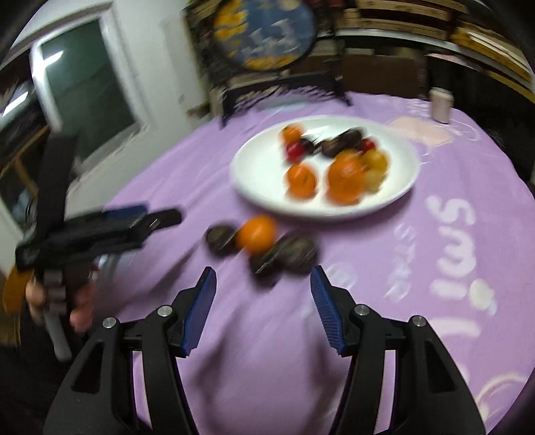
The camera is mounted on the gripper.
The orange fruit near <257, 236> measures 3.9 centimeters across.
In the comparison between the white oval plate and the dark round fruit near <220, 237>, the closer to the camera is the dark round fruit.
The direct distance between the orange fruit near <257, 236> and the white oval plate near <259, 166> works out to 15.2 centimeters.
